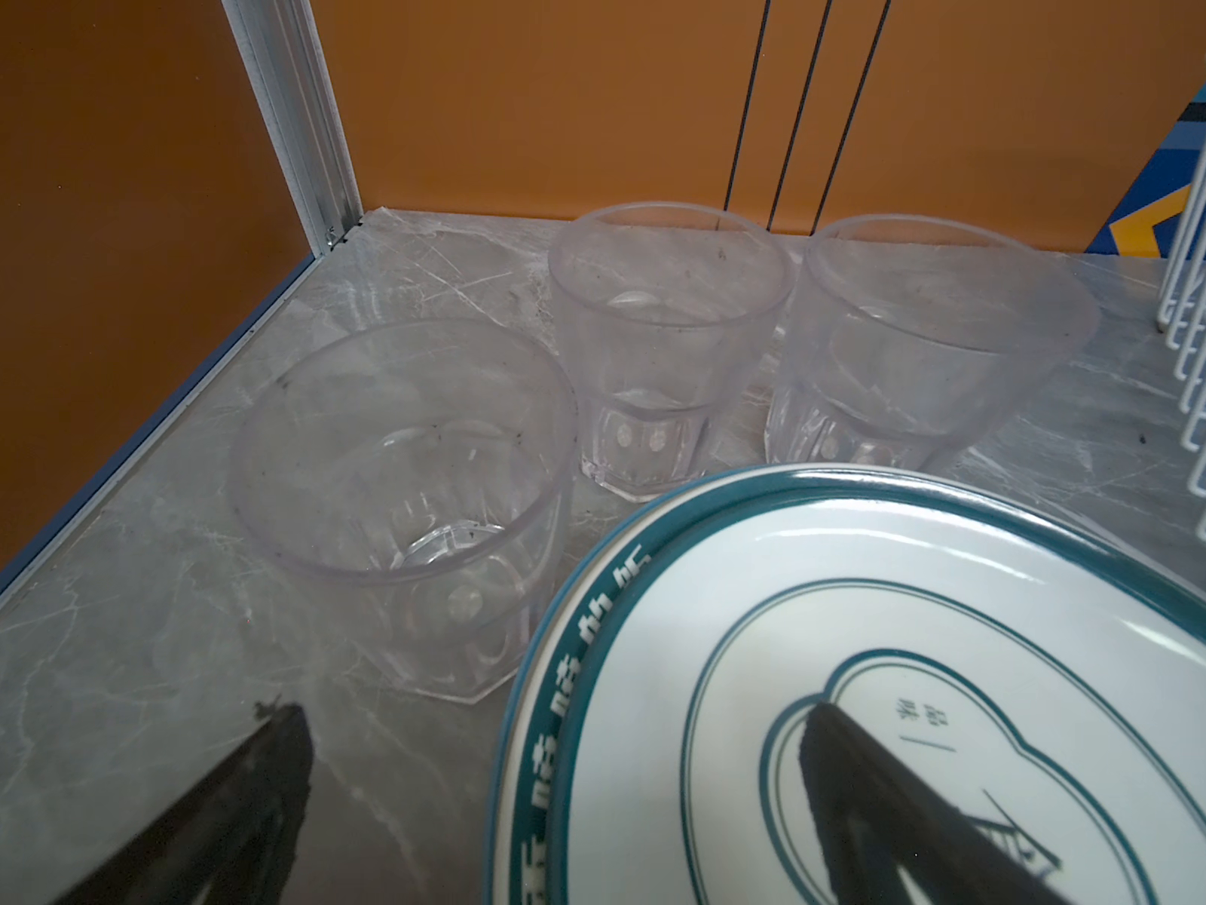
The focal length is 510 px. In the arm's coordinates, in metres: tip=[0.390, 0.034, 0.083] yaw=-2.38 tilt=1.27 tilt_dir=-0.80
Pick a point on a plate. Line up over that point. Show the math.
Plate: pixel (872, 612)
Where the gripper would land: (555, 782)
Offset right in the picture ≈ 0.092 m
Offset up in the picture ≈ 0.041 m
Picture right, in the arm's axes = (cos(yaw), sin(yaw)) = (cos(-2.38), sin(-2.38)) = (-0.724, -0.690)
Picture up, in the arm's axes = (-sin(yaw), cos(yaw)) = (0.690, -0.724)
Move = offset right * picture right + offset up * picture up = 0.092 * (-0.724, -0.690) + 0.041 * (0.690, -0.724) = (-0.038, -0.093) m
New position = tip + move = (0.390, 0.034) + (-0.038, -0.093) = (0.352, -0.059) m
Distance to move = sqrt((-0.038)^2 + (-0.093)^2) = 0.100 m
Lined up before the move (within 0.02 m)? 0.100 >= 0.02, so no
